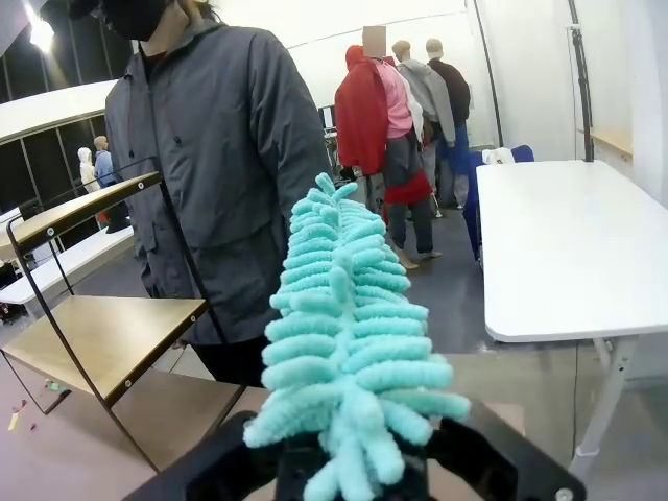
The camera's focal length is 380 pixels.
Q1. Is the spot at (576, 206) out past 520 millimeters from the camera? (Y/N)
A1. Y

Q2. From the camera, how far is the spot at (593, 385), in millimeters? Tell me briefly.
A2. The spot at (593, 385) is at a depth of 1144 millimeters.

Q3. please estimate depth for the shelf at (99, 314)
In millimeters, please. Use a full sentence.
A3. The estimated depth of the shelf at (99, 314) from the camera is 516 millimeters.

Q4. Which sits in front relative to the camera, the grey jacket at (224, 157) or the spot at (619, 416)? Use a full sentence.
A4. Of the two, the grey jacket at (224, 157) and the spot at (619, 416), the one nearest the camera is the grey jacket at (224, 157).

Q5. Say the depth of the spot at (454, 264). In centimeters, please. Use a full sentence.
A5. The camera sees the spot at (454, 264) at a depth of 234.3 centimeters.

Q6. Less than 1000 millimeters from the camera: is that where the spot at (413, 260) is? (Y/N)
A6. N

